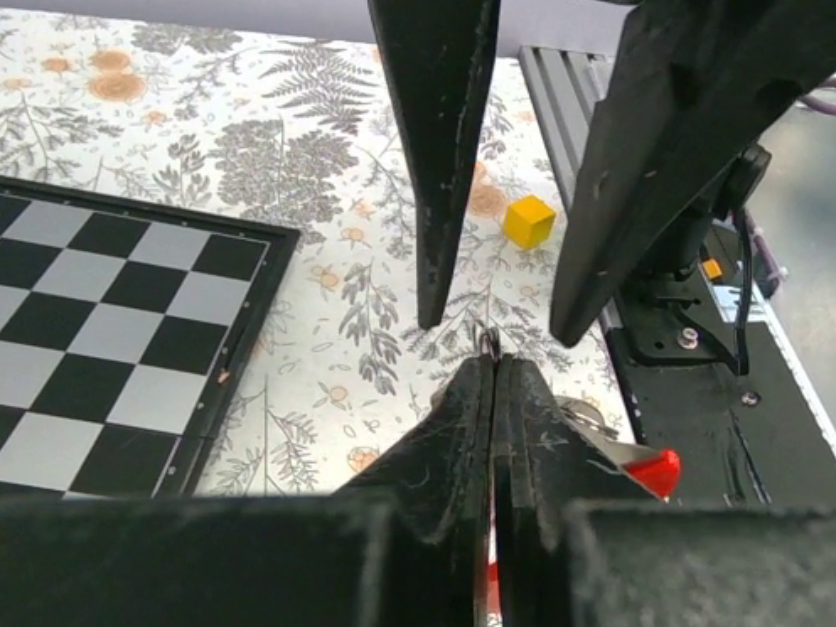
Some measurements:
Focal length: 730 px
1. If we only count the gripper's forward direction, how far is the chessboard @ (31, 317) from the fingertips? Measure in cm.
14.5 cm
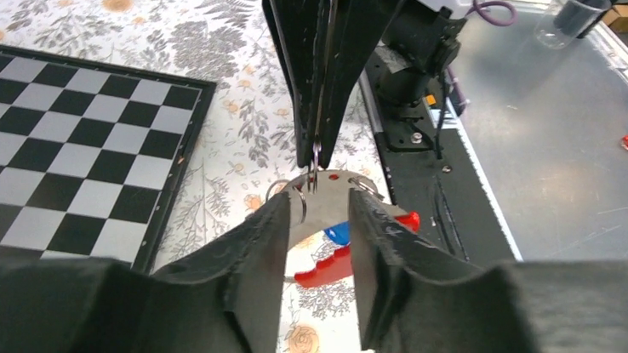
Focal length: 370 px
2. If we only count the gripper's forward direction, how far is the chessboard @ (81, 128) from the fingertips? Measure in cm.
18.0 cm
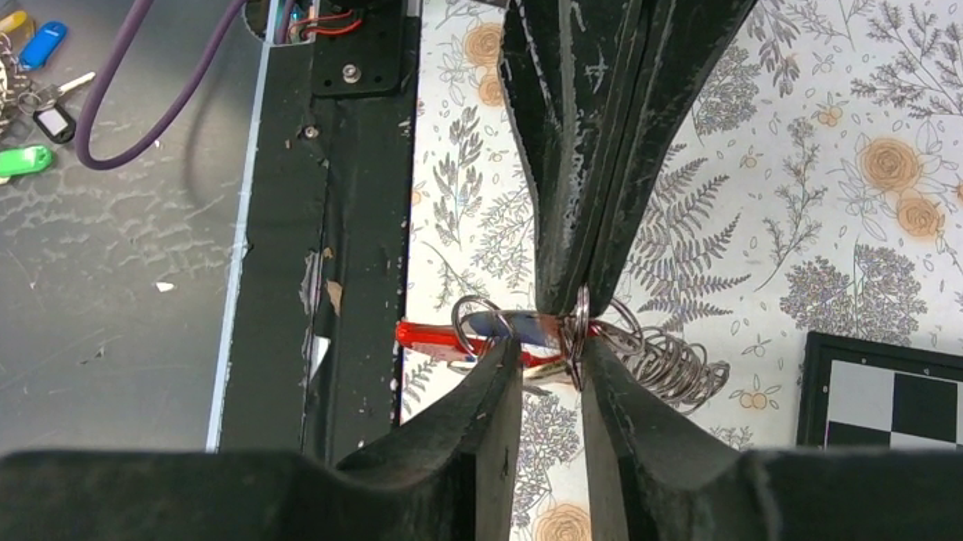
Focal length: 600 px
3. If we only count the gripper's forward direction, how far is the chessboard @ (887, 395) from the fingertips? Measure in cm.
8.8 cm
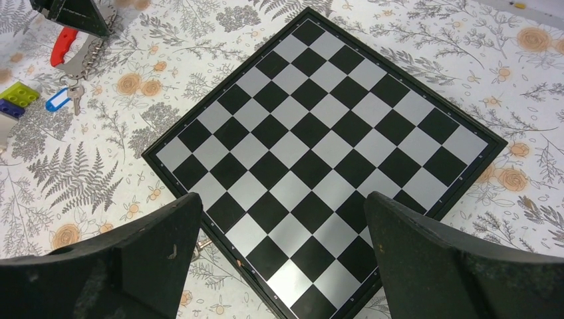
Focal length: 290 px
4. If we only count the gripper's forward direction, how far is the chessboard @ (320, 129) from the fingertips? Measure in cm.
17.7 cm
